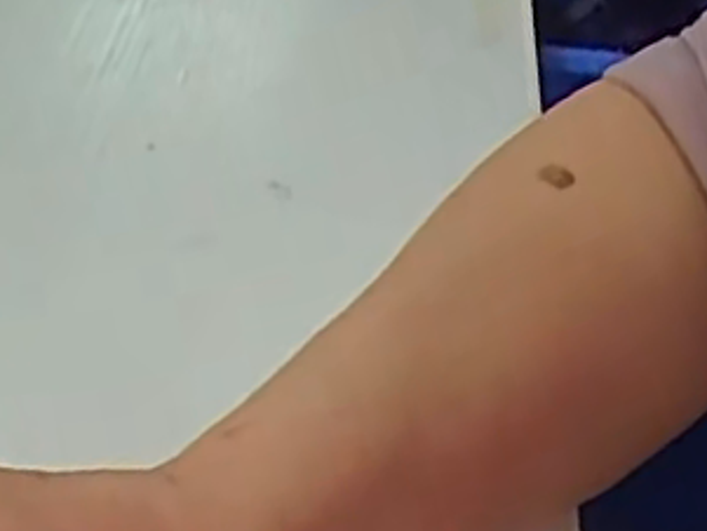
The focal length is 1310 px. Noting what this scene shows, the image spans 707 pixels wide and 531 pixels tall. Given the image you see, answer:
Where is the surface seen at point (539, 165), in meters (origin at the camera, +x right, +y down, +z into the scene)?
(0.048, -0.026, 0.342)

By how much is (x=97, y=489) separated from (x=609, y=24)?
887 millimetres

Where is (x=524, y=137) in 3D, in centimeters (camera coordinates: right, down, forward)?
(4.6, -3.5, 35.7)

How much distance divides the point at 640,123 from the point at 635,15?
0.76 metres

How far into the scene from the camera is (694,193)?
0.34 m

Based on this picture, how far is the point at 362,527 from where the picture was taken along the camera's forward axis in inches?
10.50

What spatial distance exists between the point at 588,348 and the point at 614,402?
0.01 metres

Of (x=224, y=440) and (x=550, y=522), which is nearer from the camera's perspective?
(x=224, y=440)

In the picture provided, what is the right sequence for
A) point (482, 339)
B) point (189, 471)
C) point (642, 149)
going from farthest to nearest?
point (642, 149) → point (482, 339) → point (189, 471)

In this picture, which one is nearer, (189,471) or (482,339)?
(189,471)

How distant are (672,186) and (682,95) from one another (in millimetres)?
31

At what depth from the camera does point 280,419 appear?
269 millimetres

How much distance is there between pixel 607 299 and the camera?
31.2 cm

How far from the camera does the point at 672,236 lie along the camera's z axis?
1.066ft

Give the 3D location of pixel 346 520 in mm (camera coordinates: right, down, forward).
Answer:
(-2, 50, 261)

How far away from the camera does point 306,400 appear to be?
0.911 feet

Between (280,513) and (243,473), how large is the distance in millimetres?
12

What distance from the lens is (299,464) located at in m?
0.26

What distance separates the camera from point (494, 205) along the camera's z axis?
336mm

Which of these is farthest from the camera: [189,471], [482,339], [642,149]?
[642,149]

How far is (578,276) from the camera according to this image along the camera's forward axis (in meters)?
0.31
